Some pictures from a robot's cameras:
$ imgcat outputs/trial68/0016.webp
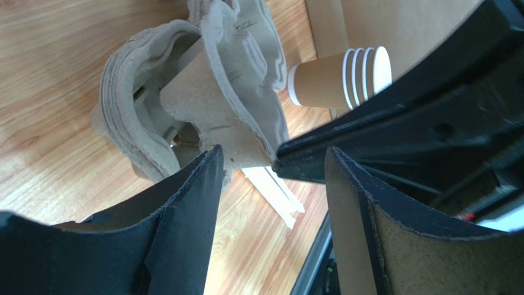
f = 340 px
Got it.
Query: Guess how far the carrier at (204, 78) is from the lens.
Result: 15.5 centimetres
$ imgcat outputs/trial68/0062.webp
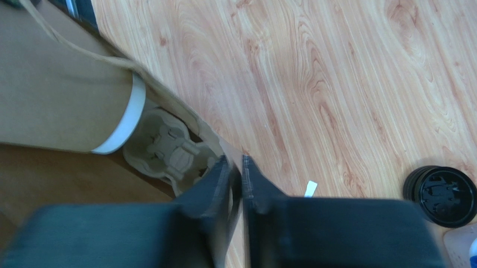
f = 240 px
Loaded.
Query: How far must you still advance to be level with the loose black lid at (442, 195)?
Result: 8.2 centimetres
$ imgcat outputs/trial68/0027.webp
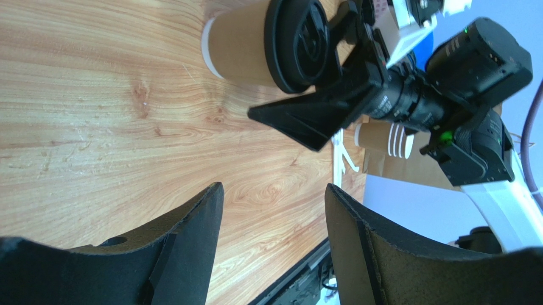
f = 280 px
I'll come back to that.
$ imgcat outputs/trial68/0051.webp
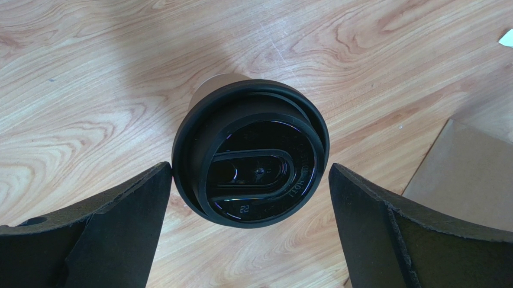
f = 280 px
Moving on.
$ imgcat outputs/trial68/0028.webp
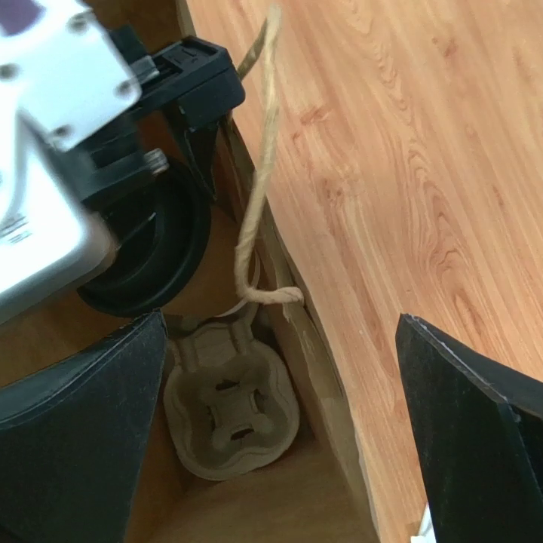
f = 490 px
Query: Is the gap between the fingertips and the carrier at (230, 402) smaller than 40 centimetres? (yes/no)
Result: Yes
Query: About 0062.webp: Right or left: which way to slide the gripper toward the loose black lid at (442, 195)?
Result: Right
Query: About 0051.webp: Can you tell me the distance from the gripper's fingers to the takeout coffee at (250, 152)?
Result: 2.6 centimetres
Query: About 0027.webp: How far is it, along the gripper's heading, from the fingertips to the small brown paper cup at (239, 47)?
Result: 13.7 centimetres
